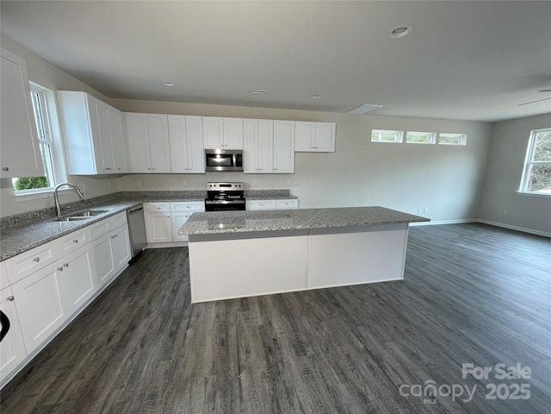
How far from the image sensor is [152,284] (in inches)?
112

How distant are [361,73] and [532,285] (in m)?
3.68

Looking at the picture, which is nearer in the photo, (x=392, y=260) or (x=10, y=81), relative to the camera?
(x=10, y=81)

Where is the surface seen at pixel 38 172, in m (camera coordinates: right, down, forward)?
(-2.31, -0.34, 2.07)

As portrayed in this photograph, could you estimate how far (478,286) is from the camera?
2850 mm

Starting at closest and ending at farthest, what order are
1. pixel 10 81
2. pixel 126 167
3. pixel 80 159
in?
pixel 10 81 < pixel 80 159 < pixel 126 167

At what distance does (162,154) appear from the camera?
13.4 feet

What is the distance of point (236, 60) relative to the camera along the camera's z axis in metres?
2.51

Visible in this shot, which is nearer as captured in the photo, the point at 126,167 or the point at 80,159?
the point at 80,159

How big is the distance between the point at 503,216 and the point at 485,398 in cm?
655

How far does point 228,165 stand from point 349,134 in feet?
9.84

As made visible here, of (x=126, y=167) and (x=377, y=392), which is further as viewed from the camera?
(x=126, y=167)

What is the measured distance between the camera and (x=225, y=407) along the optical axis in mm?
1379

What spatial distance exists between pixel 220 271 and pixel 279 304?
2.53ft

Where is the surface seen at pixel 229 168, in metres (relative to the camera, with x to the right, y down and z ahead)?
(-0.92, -0.77, 4.27)

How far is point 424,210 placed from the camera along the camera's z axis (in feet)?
19.5

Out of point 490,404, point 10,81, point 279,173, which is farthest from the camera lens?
point 279,173

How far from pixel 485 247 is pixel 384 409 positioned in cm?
460

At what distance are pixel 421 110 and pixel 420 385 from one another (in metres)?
5.12

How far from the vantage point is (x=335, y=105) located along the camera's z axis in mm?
4367

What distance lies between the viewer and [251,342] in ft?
6.23

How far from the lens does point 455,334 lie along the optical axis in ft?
6.64

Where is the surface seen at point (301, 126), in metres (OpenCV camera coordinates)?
(0.56, -1.72, 4.55)
